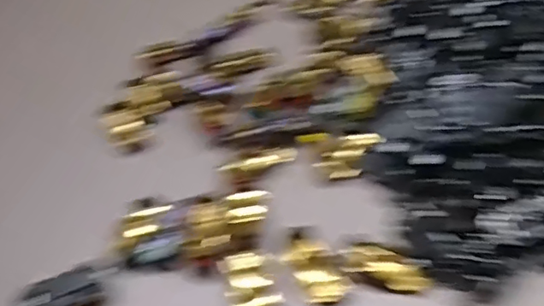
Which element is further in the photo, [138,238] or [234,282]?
[138,238]

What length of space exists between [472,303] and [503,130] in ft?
0.477

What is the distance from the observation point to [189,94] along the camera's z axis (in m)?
0.620

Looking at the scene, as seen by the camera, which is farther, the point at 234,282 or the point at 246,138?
the point at 246,138

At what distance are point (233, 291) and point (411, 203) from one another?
0.502 ft

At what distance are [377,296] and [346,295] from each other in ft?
0.074

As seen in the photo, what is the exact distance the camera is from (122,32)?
124.4 centimetres

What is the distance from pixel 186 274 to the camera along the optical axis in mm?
471

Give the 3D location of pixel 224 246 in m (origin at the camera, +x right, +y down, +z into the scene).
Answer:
(-0.036, 0.074, 0.472)

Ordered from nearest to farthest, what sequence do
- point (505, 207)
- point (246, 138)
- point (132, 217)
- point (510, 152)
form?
point (505, 207)
point (510, 152)
point (132, 217)
point (246, 138)

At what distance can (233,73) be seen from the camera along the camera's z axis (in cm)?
66.9

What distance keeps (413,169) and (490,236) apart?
0.093m

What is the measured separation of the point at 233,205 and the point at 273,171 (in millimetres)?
50

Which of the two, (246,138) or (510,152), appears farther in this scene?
(246,138)

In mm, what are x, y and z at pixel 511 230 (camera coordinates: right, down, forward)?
(178, 58, 417)

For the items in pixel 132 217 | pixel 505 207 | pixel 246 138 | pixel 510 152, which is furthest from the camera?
pixel 246 138

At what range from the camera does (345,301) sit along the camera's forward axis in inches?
16.57

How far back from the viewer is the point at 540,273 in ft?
1.328

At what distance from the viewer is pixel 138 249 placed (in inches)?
19.02

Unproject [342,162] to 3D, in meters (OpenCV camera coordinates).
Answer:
(0.064, 0.009, 0.527)

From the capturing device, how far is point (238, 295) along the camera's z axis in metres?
0.441

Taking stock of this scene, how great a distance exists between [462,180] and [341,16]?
326 mm

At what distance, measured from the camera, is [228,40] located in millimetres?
730
